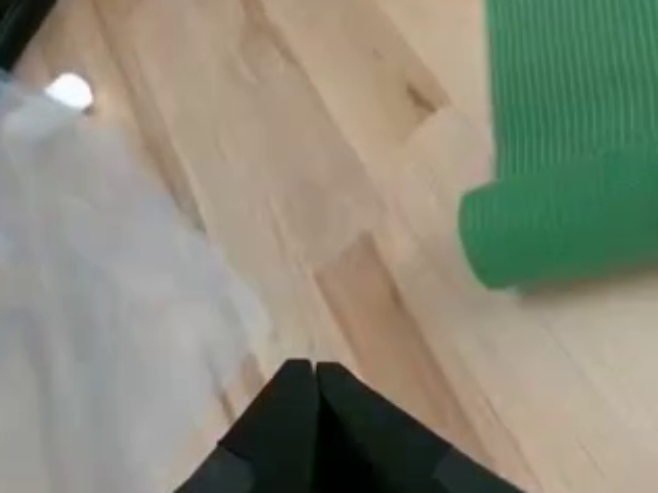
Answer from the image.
[INFO] sensor-to-pixel [165, 475] distance (centimeters): 31.7
[INFO] pixel [165, 475] → pixel [440, 283] length (centimeters): 16.7
[INFO] pixel [146, 335] depth (from camera) (centimeters): 35.2
